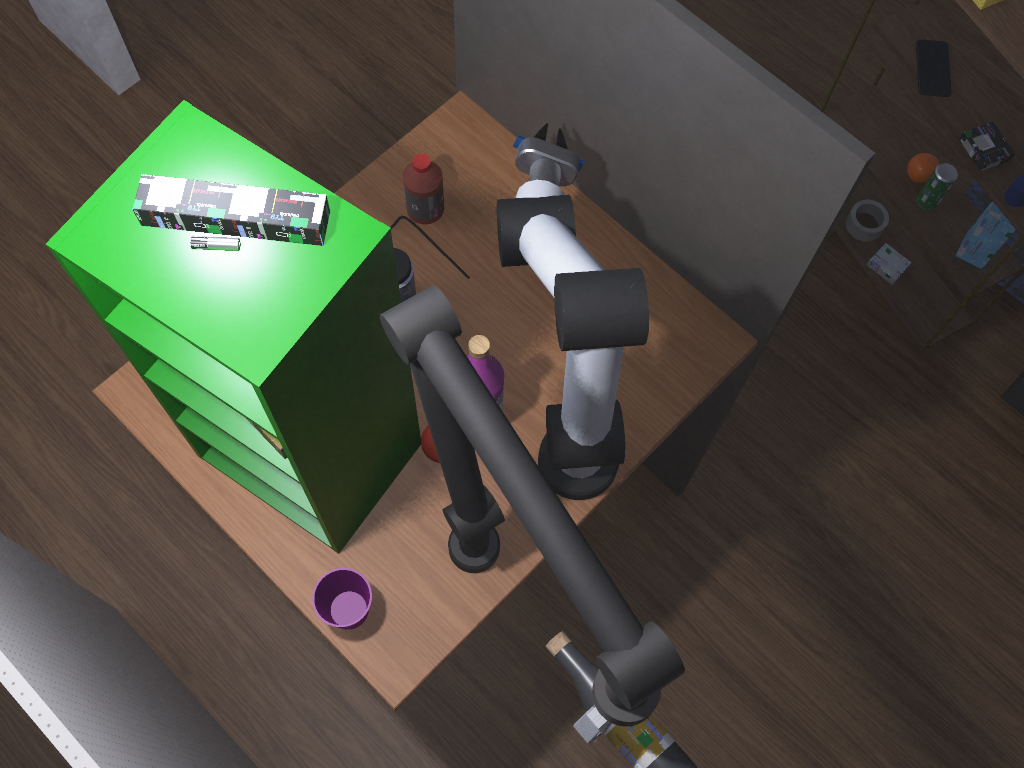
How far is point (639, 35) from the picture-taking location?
1610mm

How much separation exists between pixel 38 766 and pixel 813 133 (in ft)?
6.999

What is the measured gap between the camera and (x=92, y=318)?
2947mm

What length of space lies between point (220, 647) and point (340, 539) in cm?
103.3

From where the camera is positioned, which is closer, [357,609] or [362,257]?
[362,257]

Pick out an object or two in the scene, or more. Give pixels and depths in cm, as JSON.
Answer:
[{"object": "battery", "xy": [215, 243], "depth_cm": 120.1}, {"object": "box", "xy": [232, 209], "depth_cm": 119.2}]

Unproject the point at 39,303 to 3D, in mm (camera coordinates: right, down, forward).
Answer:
(-1221, -208, 2960)

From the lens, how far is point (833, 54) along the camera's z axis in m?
3.323

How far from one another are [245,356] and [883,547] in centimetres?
203.1

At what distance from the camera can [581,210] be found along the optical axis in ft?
6.745

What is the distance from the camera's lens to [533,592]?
2710mm

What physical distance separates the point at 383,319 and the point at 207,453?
73.6cm

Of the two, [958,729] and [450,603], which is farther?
[958,729]

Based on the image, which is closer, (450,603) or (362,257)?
(362,257)

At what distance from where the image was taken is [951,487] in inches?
111.61

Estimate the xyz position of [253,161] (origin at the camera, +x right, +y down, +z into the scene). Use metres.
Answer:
(-0.283, -0.244, 1.256)

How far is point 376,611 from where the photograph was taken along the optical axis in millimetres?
1776

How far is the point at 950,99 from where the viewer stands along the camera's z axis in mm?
2531
